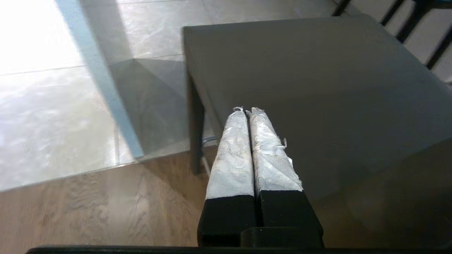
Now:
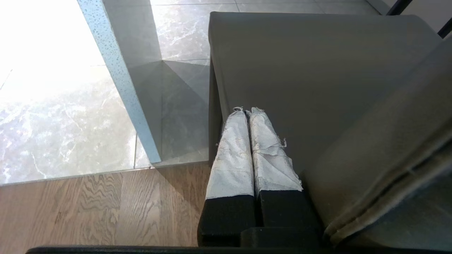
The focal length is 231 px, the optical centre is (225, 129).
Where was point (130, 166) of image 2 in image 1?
[113, 163]
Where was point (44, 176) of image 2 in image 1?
[23, 182]
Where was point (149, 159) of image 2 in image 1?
[132, 155]
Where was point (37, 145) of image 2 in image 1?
[12, 152]
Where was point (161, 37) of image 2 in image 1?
[129, 36]
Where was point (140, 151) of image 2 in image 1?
[122, 148]
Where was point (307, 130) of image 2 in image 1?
[274, 97]
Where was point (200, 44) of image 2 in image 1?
[170, 41]
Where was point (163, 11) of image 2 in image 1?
[128, 9]
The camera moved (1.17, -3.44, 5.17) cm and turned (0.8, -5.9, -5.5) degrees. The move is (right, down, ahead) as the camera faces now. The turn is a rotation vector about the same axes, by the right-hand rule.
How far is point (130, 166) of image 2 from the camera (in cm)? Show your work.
Match in image 1: (113, 163)
Lens distortion: small
With the camera's turn undone = (113, 163) rotated by (-0.8, 5.9, 5.5) degrees = (138, 155)
Parallax in y = 155 - 166 = -11 px
Pixels from centre = 155 - 129 = 26 px
Depth = (focal length * move down - pixels from centre * move ahead) / parallax = (231 * (-3.44) - 26 * 5.17) / (-11) = (-794.64 - 134.42) / (-11) = -929.06 / (-11) = 84.5 cm
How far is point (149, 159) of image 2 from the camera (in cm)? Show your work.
Match in image 1: (132, 155)
Lens distortion: small
With the camera's turn undone = (132, 155) rotated by (-0.8, 5.9, 5.5) degrees = (156, 150)
Parallax in y = 150 - 159 = -9 px, too small to triangulate
Estimated depth: about 84.6 cm
